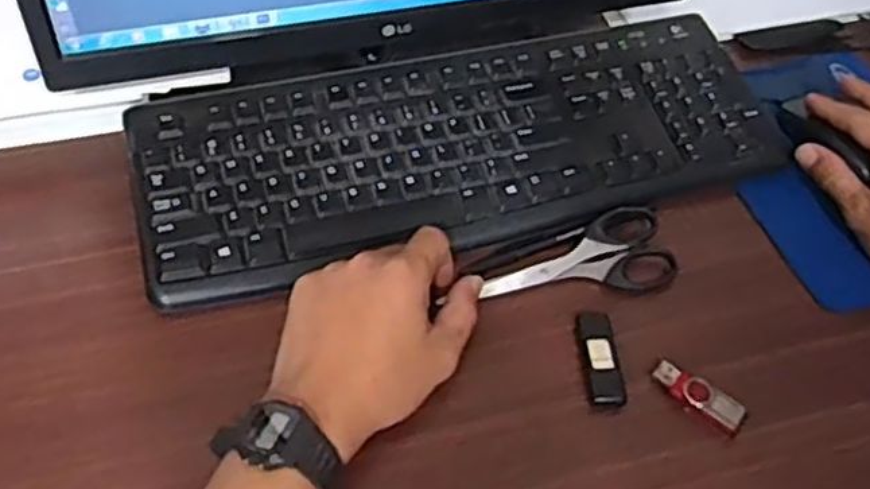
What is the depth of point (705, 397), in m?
0.489
